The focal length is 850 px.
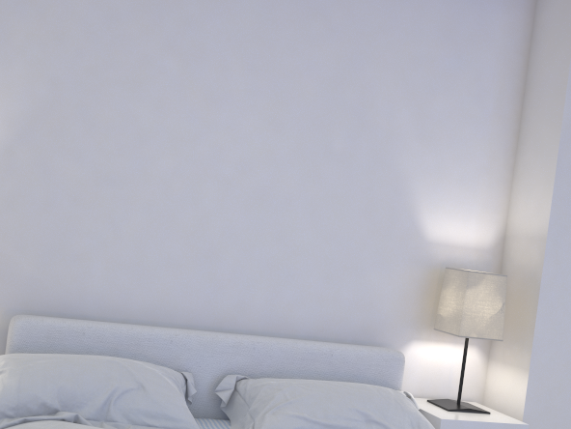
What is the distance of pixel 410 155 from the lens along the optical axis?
12.2 ft

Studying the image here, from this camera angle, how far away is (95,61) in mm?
3264

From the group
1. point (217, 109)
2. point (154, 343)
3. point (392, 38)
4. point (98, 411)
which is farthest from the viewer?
point (392, 38)

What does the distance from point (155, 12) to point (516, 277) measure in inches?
74.5

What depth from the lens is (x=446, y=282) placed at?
3.66 metres

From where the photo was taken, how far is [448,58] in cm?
376

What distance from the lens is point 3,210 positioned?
316 cm

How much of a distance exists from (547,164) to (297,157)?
106cm

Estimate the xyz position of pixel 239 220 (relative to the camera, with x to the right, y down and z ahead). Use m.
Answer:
(-0.19, 0.03, 3.46)

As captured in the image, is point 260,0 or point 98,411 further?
point 260,0

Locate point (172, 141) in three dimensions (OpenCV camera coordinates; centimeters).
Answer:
(-45, -29, 337)

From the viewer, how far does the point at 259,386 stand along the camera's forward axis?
317cm

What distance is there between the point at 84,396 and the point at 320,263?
1212 mm

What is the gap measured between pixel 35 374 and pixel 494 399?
6.69ft

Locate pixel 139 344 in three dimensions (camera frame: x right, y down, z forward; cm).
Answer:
(-55, 49, 317)

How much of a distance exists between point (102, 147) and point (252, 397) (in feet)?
3.64

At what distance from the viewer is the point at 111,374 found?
2.86 meters

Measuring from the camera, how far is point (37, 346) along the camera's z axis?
3.04 m

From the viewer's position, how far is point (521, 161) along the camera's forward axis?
3.84m

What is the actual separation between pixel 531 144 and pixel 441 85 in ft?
1.55

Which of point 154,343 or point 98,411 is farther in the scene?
point 154,343

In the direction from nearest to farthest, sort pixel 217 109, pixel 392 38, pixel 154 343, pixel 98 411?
pixel 98 411
pixel 154 343
pixel 217 109
pixel 392 38

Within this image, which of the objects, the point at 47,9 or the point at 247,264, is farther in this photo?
the point at 247,264
